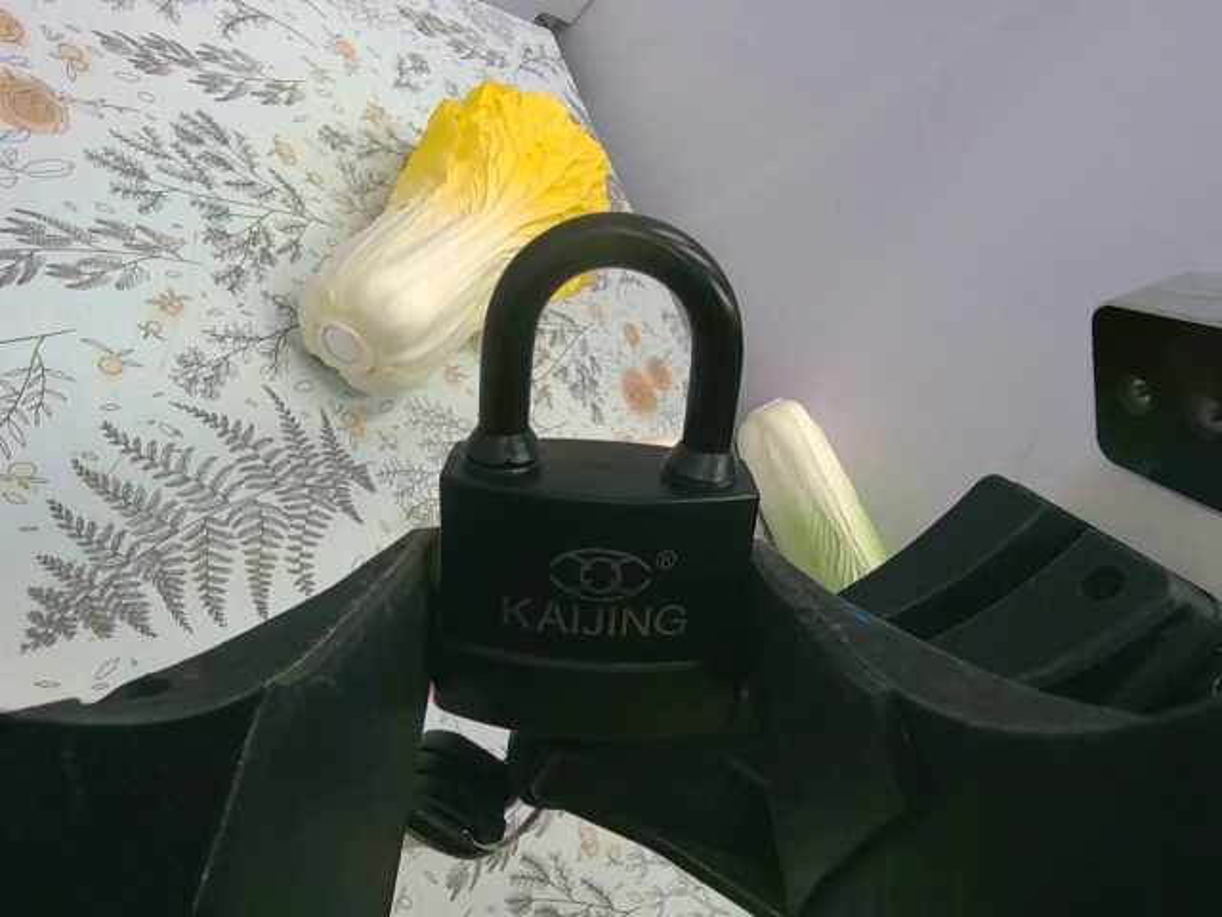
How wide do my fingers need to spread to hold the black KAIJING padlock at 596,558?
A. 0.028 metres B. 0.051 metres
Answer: B
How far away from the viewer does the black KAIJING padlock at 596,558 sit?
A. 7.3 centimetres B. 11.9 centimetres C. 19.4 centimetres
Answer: B
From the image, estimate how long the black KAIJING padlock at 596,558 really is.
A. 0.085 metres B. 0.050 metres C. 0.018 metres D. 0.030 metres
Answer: A
